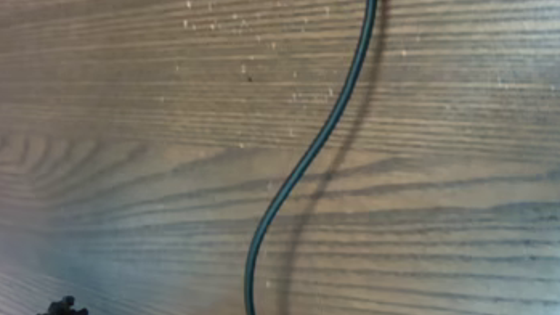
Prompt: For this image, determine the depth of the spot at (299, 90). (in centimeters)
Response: 25.6

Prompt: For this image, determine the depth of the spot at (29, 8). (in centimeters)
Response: 38.7

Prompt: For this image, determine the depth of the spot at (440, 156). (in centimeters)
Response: 21.7

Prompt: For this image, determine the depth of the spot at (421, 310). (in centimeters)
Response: 24.5

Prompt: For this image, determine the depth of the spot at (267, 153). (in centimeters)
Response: 28.2

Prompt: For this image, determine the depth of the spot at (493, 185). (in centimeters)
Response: 20.5

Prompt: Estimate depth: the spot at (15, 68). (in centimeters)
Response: 42.0

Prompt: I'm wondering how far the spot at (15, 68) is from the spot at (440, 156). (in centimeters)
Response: 33.8

